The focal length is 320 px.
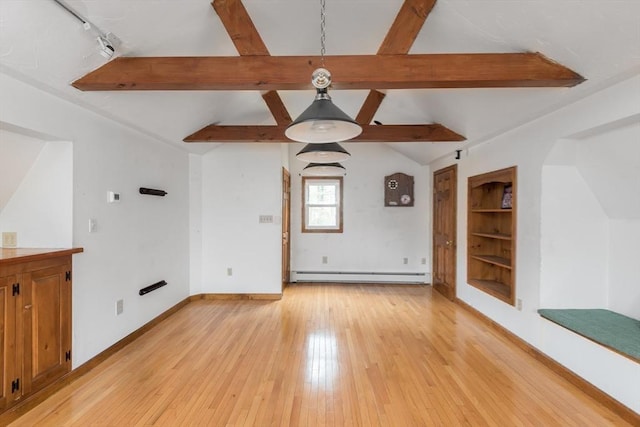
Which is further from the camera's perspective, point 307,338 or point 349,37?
point 307,338

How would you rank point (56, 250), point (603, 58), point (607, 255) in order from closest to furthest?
point (603, 58), point (56, 250), point (607, 255)

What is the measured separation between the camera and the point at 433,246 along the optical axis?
6.10 metres

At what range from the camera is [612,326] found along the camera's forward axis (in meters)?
2.65

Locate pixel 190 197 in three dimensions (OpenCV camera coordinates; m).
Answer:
(-2.04, -0.25, 5.04)

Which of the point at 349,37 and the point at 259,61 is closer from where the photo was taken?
the point at 259,61

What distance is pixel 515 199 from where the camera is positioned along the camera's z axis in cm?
353

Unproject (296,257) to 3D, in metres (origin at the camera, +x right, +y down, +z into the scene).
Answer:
(-0.47, 0.88, 6.41)

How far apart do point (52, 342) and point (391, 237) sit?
5.24 m

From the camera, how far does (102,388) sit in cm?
259

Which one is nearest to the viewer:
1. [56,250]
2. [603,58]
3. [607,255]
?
[603,58]

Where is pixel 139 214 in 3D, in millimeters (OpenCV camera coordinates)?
(-2088, 12, 3689)

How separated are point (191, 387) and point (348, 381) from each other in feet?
4.21

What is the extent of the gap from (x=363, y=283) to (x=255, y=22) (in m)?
4.89

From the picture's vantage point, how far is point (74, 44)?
2145 millimetres

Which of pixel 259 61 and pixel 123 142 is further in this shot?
pixel 123 142

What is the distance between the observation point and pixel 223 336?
3658 millimetres

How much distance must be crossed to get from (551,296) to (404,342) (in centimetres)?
150

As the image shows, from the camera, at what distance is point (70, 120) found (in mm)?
2672

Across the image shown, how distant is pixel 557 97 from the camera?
105 inches

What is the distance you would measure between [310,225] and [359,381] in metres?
3.99

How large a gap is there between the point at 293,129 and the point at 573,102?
2.51 meters

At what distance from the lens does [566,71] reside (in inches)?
90.2
